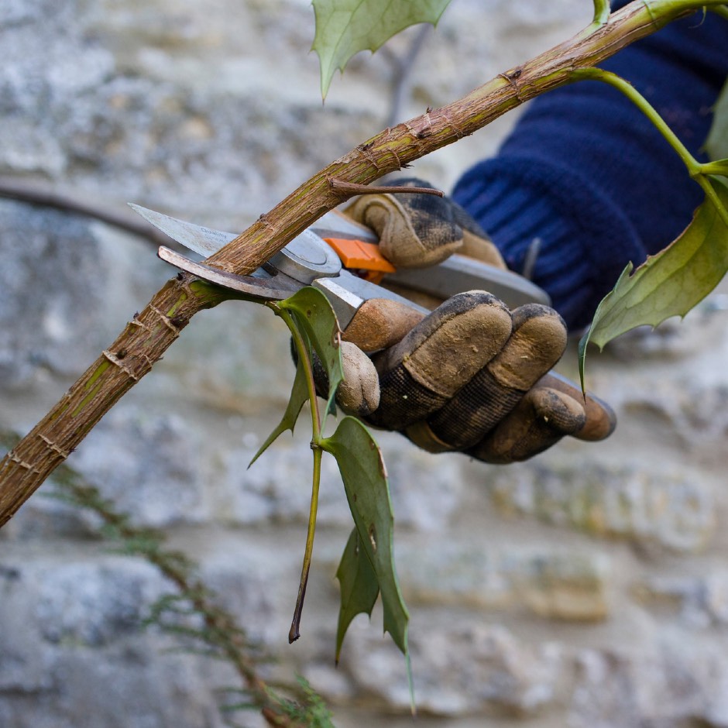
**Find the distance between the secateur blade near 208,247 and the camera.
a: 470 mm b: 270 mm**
a: 470 mm

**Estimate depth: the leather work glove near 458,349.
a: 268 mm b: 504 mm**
b: 504 mm

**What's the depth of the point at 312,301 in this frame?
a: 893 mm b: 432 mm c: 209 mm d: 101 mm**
b: 432 mm

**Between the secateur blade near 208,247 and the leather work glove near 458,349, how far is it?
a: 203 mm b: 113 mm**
b: 113 mm

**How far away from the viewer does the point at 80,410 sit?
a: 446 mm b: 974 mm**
a: 446 mm

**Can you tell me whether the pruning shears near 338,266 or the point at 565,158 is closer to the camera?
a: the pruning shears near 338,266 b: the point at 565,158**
a: the pruning shears near 338,266

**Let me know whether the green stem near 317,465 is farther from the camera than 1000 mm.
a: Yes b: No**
b: No

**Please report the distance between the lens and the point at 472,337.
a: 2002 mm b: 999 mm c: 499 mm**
c: 499 mm

